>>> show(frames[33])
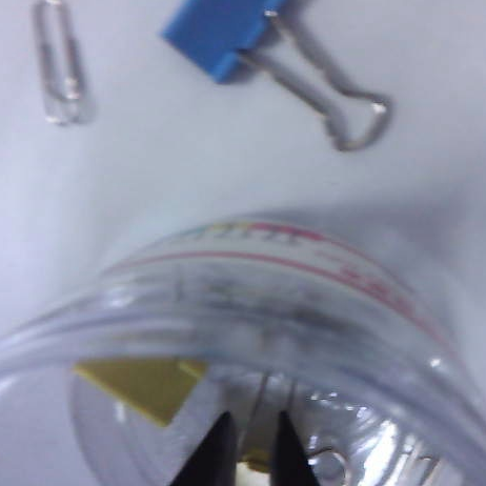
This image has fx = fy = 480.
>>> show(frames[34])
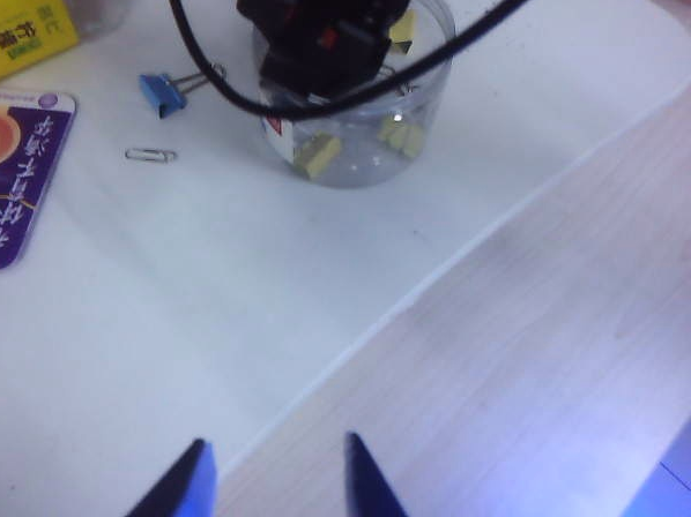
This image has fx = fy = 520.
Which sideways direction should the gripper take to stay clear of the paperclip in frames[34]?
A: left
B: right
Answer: B
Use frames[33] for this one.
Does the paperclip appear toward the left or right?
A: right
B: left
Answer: B
